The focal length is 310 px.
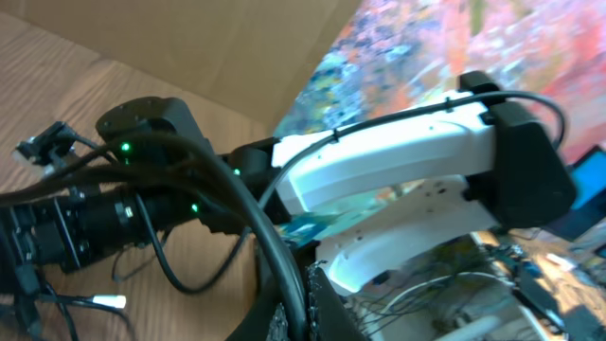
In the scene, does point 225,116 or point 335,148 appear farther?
point 225,116

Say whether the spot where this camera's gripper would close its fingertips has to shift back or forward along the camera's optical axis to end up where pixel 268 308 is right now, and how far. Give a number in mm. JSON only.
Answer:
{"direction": "back", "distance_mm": 30}

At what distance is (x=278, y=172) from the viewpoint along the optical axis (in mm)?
268

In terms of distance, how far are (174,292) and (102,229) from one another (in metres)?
0.201

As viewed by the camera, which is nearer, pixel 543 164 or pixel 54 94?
pixel 543 164

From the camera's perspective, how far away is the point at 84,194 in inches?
10.90

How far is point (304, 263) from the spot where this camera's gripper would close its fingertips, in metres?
0.305

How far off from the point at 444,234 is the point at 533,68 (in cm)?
85.6

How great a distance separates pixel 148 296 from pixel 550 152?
1.557 feet

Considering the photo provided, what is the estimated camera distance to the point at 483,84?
27.3 centimetres

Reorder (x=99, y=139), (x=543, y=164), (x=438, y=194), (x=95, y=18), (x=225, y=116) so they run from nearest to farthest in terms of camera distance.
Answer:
1. (x=543, y=164)
2. (x=438, y=194)
3. (x=99, y=139)
4. (x=95, y=18)
5. (x=225, y=116)

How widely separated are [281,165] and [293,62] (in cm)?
56.2

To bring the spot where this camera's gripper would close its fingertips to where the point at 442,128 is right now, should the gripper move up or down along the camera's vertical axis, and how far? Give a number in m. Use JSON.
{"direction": "up", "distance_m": 0.068}

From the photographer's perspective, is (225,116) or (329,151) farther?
(225,116)

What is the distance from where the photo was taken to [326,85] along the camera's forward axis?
32.65 inches

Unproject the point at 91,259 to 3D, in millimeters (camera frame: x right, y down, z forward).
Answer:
(-186, 77, 267)

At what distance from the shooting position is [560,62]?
0.893 m

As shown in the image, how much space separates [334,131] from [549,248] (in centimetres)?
185.5

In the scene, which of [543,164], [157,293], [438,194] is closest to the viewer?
[543,164]

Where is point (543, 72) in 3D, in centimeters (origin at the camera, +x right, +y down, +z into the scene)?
(71.2, -29.3, 90.7)

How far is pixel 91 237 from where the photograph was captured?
266 mm

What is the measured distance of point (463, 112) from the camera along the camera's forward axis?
0.833ft

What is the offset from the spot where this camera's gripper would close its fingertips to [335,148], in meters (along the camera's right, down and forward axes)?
(0.029, -0.054, 0.178)

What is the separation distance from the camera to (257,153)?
0.976 feet

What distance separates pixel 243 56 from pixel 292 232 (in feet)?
1.616

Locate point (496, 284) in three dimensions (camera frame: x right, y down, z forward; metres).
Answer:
(0.760, 0.449, 1.203)

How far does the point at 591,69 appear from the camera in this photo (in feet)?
3.052
